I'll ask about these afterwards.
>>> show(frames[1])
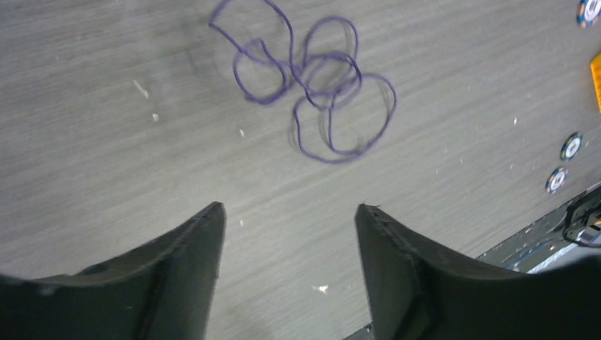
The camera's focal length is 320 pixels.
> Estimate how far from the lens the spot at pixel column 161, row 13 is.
The spot at pixel column 161, row 13 sits about 17.3 centimetres away.
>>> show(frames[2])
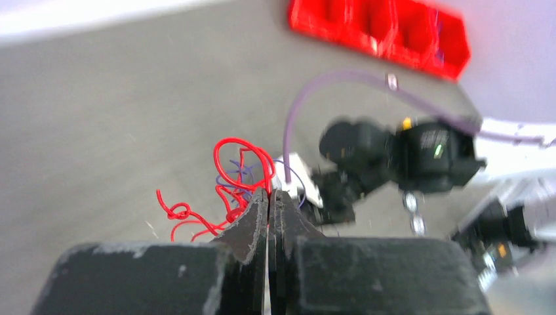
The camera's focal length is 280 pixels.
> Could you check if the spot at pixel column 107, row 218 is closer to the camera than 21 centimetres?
no
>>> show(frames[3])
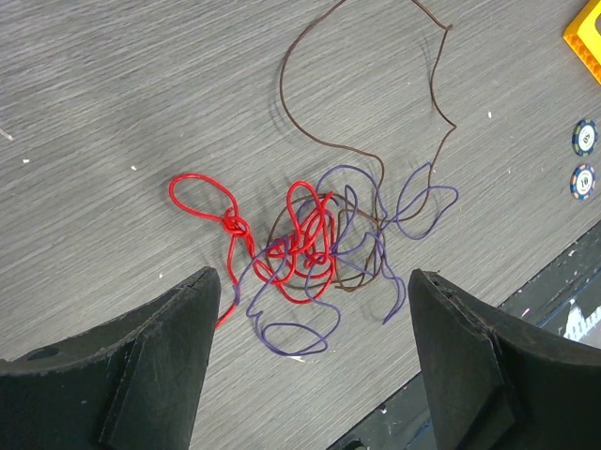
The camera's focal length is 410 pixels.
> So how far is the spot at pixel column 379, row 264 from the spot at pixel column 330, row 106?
13.6 centimetres or so.
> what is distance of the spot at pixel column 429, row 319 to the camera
I'd estimate 12.2 centimetres.
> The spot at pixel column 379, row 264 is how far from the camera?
I'd say 34.2 centimetres.
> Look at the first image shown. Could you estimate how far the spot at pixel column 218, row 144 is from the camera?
It's 21.6 centimetres away.
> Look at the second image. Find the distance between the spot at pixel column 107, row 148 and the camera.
Looks like 44.8 centimetres.
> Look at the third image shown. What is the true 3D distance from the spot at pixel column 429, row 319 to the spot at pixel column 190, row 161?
20.2 centimetres
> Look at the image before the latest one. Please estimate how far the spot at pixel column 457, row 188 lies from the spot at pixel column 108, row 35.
About 60.3 centimetres, straight-line.
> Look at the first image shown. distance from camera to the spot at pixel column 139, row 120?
Estimated at 19.0 centimetres.
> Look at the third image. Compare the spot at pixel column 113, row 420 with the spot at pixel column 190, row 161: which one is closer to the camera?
Pretty sure it's the spot at pixel column 113, row 420.
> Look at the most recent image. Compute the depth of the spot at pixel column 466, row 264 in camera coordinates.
Its depth is about 38.7 centimetres.
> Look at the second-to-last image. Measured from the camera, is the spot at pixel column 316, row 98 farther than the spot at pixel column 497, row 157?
yes
